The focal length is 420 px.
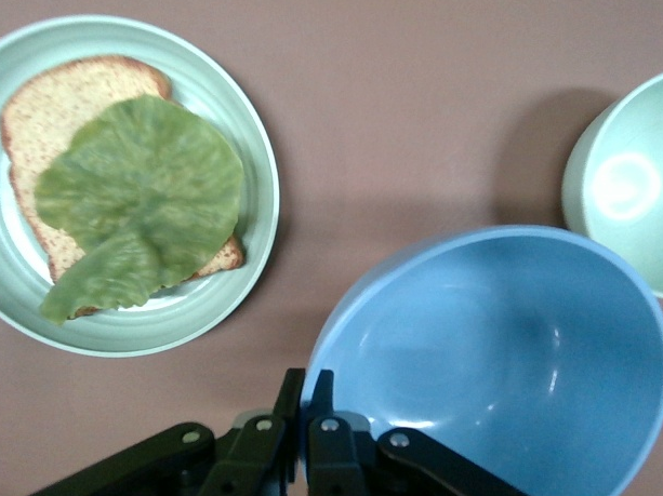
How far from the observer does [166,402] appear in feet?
0.959

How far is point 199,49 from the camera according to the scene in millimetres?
240

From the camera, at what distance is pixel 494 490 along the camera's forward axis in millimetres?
90

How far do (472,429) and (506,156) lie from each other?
0.606 ft

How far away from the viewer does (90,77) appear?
24.2 cm

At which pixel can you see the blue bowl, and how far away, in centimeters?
(505, 353), 18.9 centimeters

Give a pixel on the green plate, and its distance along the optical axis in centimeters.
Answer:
(219, 94), 25.5 centimeters

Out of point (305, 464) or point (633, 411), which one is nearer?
point (305, 464)

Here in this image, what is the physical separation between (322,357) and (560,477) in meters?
0.112

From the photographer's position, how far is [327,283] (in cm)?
29.0

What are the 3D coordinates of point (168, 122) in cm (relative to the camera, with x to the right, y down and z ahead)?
(-9.3, -7.2, 23.9)

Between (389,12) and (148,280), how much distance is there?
22.5 cm

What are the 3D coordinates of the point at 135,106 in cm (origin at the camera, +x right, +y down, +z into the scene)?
(-11.1, -8.0, 23.7)

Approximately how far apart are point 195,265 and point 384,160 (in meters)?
0.140

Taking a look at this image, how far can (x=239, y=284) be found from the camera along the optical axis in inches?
10.48

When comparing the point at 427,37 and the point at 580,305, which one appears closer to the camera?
the point at 580,305

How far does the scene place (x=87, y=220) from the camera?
0.801 feet

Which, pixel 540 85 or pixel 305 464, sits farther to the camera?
pixel 540 85

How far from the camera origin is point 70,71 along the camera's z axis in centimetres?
24.1
